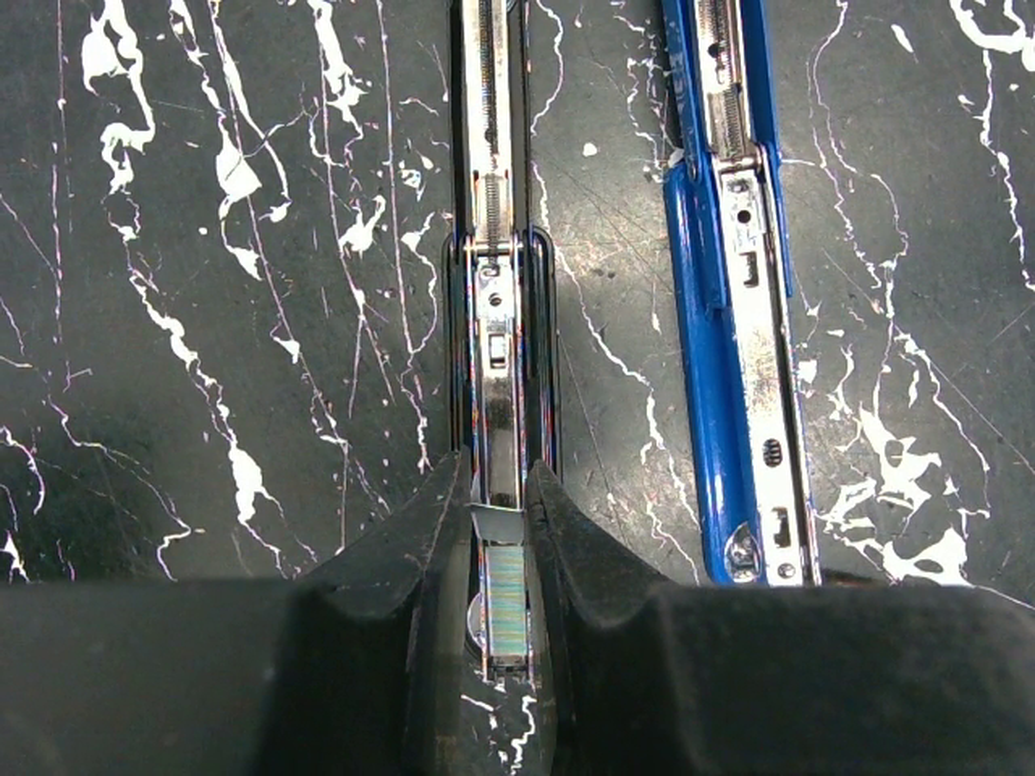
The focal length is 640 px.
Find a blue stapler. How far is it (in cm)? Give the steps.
Location: (723, 202)
Edge pixels: (678, 298), (789, 287)
Size in the image = √((789 - 678)² + (298 - 287)²) = 112 px
Actual size ≈ 3.5 cm
Distance from the camera = focal length · actual size / size in the image = 640 · 3.5 / 112 = 20.0 cm
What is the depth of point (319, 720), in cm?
4.1
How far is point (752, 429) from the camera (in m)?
0.190
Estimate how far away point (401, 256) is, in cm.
21.8
